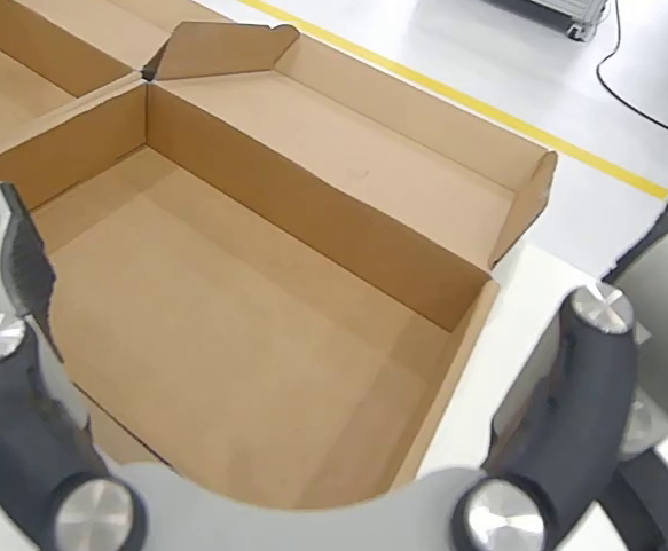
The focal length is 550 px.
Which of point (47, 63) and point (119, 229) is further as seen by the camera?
point (47, 63)

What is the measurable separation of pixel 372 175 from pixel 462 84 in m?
1.747

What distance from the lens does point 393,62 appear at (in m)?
2.014

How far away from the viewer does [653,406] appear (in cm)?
9.3

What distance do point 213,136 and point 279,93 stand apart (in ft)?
0.406

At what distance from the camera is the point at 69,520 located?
6.2cm

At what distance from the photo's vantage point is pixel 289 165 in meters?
0.415

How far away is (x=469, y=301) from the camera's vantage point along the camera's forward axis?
404 millimetres

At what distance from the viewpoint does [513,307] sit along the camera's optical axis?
18.50 inches

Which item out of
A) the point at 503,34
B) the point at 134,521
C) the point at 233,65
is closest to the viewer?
the point at 134,521

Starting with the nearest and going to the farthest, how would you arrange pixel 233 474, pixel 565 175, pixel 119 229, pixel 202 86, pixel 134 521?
pixel 134 521, pixel 233 474, pixel 119 229, pixel 202 86, pixel 565 175

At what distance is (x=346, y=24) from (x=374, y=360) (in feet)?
6.754

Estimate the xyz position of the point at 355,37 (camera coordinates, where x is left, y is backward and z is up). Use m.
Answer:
(-0.075, -2.077, 0.944)

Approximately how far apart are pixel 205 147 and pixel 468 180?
0.829 ft

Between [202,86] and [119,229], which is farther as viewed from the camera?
[202,86]

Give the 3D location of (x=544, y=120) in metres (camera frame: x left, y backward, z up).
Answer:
(-0.774, -1.970, 0.559)

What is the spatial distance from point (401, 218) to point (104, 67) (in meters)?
0.297

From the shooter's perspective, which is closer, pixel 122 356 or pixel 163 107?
pixel 122 356

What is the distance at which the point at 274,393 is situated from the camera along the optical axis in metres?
0.369

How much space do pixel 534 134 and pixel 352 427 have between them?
69.35 inches

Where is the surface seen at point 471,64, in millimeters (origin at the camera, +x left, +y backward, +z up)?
(-558, -2147, 852)

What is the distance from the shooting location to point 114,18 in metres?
0.575

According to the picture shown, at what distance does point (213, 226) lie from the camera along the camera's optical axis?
442 millimetres
